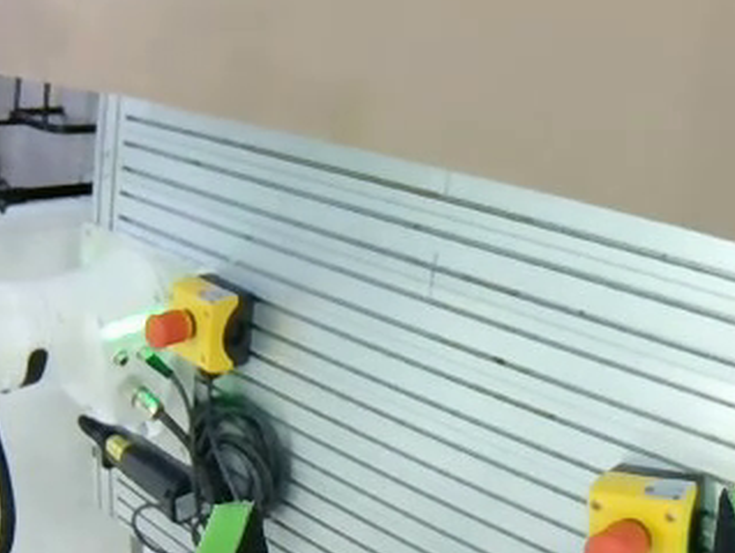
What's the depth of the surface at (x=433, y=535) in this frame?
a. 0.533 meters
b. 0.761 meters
b

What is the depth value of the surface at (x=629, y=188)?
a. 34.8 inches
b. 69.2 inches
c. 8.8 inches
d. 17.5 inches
d

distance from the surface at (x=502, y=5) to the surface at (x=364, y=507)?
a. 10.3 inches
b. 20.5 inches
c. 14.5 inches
b

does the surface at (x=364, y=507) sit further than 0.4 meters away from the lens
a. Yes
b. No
a

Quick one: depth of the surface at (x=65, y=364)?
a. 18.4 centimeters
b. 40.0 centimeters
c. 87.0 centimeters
c

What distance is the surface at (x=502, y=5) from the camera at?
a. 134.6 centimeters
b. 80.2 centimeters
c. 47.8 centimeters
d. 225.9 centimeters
c

